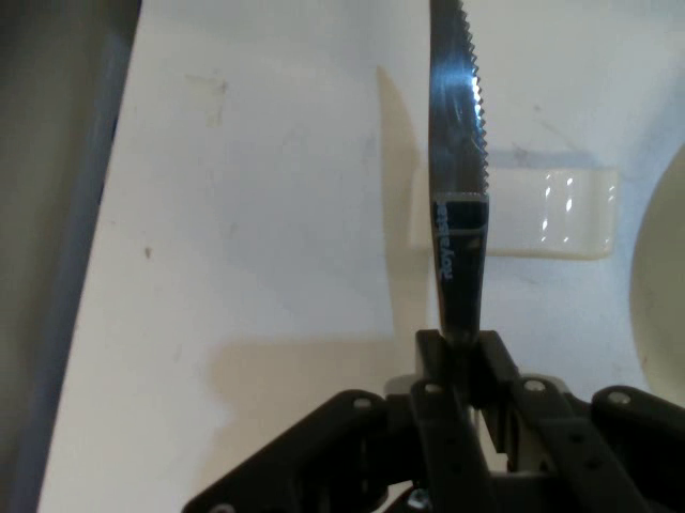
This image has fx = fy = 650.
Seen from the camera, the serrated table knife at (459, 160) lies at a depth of 15.6cm.
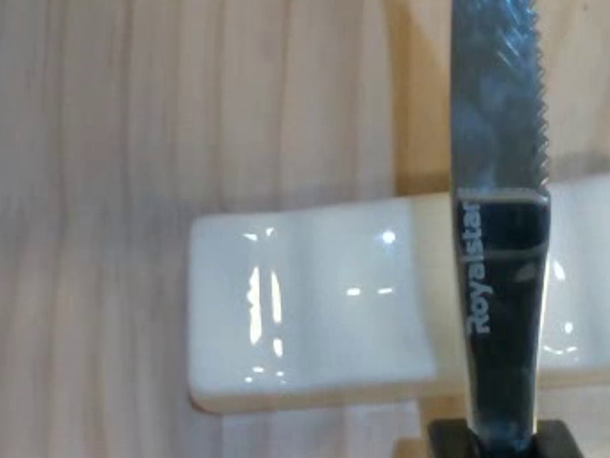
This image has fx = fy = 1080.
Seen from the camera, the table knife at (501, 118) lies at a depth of 15.7cm.
